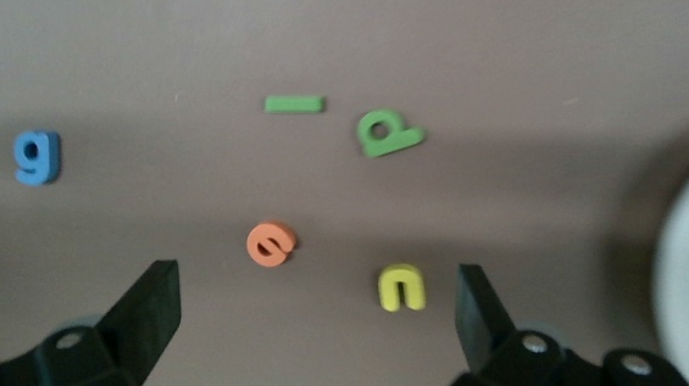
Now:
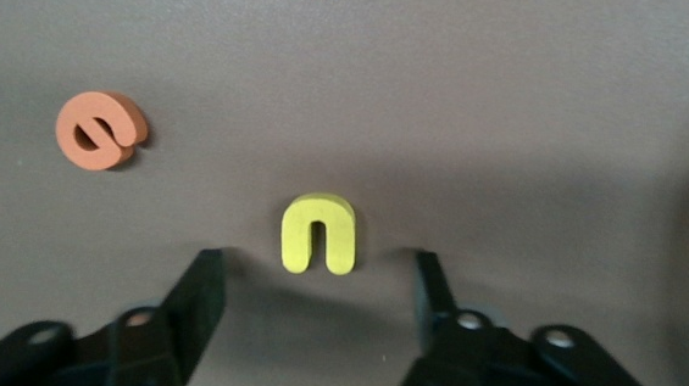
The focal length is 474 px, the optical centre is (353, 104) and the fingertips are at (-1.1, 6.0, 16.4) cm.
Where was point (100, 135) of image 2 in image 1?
[272, 247]
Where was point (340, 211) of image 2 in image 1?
[413, 274]
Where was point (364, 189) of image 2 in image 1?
[424, 260]
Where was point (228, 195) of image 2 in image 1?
[346, 272]
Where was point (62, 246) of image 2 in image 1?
[257, 310]
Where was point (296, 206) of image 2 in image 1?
[386, 273]
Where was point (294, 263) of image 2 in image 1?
[389, 306]
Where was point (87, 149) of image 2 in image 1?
[265, 255]
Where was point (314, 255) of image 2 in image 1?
[401, 300]
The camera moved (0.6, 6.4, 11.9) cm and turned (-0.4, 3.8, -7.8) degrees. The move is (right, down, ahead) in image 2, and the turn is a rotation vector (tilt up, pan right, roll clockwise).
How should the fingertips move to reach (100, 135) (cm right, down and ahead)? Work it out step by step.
Same point in image 1: (272, 247)
Lens distortion: small
Corrected for the turn = (272, 247) rotated by (0.4, -3.8, 7.8) degrees = (221, 231)
Disparity in x = 221 - 100 = 121 px
Pixels from centre = 221 - 353 = -132 px
Depth = (focal length · move right - pixels from centre · move ahead) / disparity = (474 · 0.6 - (-132) · 11.9) / 121 = (284.4 - (-1570.8)) / 121 = 1855.2 / 121 = 15.3 cm
Right of the camera = (x - centre x) · depth / focal length = (100 - 353) · 15.3 / 474 = -8.2 cm
Down from the camera = (y - centre y) · depth / focal length = (135 - 104) · 15.3 / 474 = 1.0 cm
Offset = (right, down, depth) - fingertips = (-8.2, 1.0, 15.3) - (-1.1, 6.0, 16.4) = (-7.1, -5.0, -1.1) cm
Would closing now pinch that exact spot? no
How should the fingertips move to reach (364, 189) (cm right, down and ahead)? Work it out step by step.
Same point in image 1: (424, 260)
Lens distortion: small
Corrected for the turn = (424, 260) rotated by (0.4, -3.8, 7.8) degrees = (371, 261)
Disparity in y = 261 - 189 = 72 px
Pixels from centre = 261 - 104 = 157 px
Depth = (focal length · move down - pixels from centre · move ahead) / disparity = (474 · 6.4 - 157 · 11.9) / 72 = (3033.6 - 1868.3) / 72 = 1165.3 / 72 = 16.2 cm
Right of the camera = (x - centre x) · depth / focal length = (364 - 353) · 16.2 / 474 = 0.4 cm
Down from the camera = (y - centre y) · depth / focal length = (189 - 104) · 16.2 / 474 = 2.9 cm
Offset = (right, down, depth) - fingertips = (0.4, 2.9, 16.2) - (-1.1, 6.0, 16.4) = (1.5, -3.1, -0.2) cm
Would closing now pinch that exact spot? no
